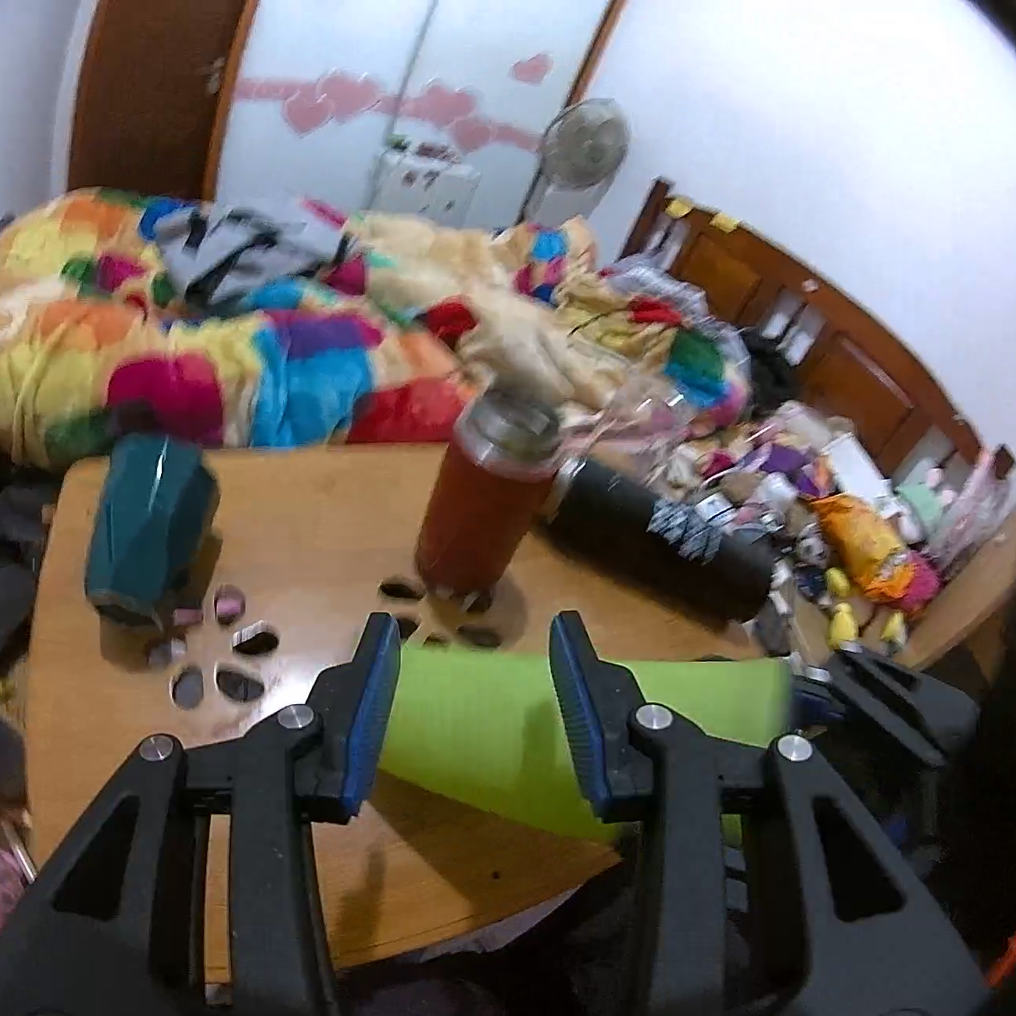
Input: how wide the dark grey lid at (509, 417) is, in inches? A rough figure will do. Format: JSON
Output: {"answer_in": 2}
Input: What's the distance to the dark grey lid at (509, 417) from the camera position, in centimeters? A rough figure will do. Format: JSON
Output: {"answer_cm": 23}
